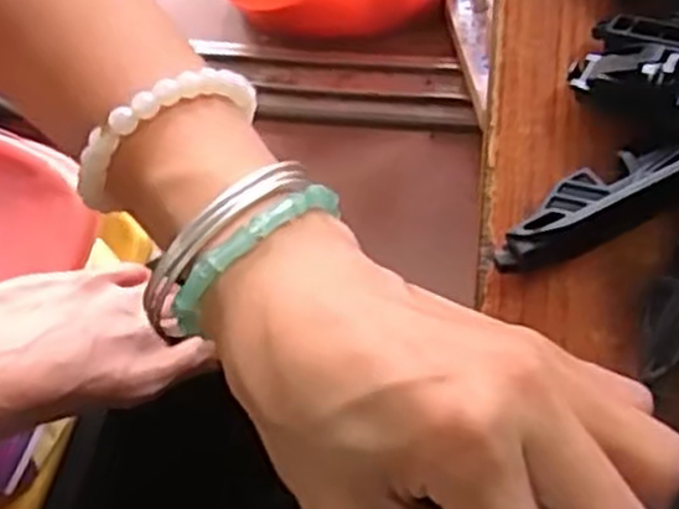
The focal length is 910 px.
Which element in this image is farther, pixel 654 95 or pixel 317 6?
pixel 317 6

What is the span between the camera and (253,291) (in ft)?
0.775

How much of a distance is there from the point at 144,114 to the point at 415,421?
0.120 meters

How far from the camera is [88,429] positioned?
766 mm

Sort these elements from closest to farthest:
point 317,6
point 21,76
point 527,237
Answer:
1. point 527,237
2. point 21,76
3. point 317,6

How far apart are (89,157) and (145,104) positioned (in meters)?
0.022

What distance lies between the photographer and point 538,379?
0.209 m

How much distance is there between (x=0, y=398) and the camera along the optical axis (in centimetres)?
46.1

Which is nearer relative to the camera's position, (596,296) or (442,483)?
(442,483)

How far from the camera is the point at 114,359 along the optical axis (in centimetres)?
48.8

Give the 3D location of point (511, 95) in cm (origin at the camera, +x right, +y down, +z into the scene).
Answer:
(5.6, -5.2, 28.9)

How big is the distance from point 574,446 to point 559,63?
0.442ft

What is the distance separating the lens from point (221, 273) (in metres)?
0.242

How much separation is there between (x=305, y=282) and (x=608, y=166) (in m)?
0.102

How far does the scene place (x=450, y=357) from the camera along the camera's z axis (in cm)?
20.9

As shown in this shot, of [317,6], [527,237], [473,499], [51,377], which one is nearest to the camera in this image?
[473,499]

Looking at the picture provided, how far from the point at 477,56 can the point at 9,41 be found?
663mm

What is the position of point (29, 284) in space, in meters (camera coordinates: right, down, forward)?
(-0.158, 0.014, 0.495)

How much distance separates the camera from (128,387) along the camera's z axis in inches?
19.44

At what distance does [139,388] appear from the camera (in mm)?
497

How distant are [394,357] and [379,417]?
1.4cm

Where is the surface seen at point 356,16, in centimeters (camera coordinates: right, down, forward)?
(1.6, -23.9, 90.1)

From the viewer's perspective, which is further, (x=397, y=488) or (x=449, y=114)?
(x=449, y=114)
